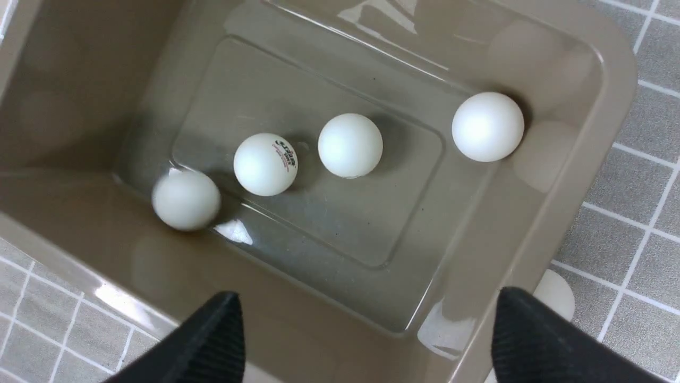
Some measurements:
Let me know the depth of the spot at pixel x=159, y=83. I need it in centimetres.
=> That's 34.9 centimetres.
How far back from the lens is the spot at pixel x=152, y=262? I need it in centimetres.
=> Close to 28.6 centimetres.
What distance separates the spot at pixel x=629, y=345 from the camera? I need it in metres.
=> I'd say 0.290 metres.
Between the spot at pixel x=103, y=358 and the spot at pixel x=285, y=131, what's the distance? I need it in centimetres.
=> Somewhere around 21.7 centimetres.
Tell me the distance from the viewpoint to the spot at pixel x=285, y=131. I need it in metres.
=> Approximately 0.331 metres.
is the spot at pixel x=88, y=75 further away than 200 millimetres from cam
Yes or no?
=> Yes
